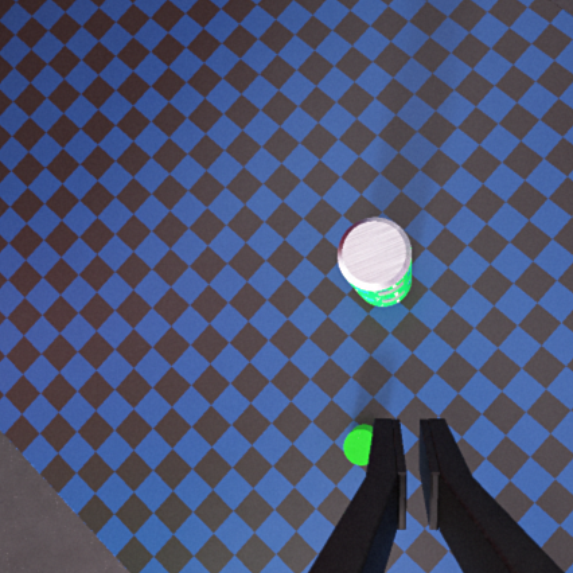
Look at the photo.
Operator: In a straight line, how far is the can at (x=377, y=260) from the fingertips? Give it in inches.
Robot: 10.4
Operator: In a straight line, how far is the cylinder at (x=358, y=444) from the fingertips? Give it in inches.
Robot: 13.9
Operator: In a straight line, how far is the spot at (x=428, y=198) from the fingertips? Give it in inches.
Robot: 16.4
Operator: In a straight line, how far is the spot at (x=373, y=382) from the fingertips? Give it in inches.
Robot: 15.1
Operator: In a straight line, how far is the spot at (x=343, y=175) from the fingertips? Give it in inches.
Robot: 17.1
